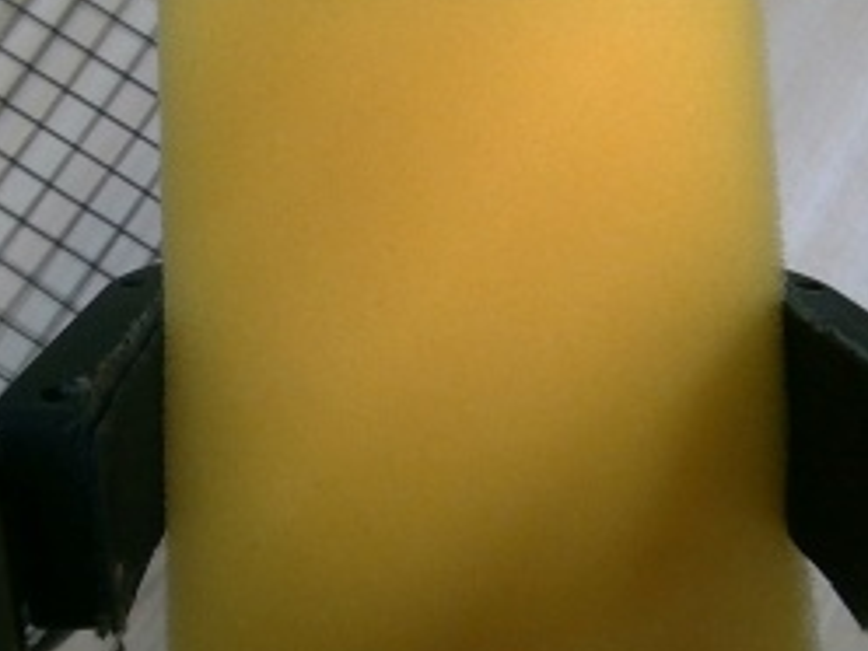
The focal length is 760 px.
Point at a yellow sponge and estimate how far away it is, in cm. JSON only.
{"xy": [477, 404], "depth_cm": 7.8}
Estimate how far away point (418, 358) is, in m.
0.078
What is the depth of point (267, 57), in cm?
7.9
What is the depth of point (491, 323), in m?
0.079
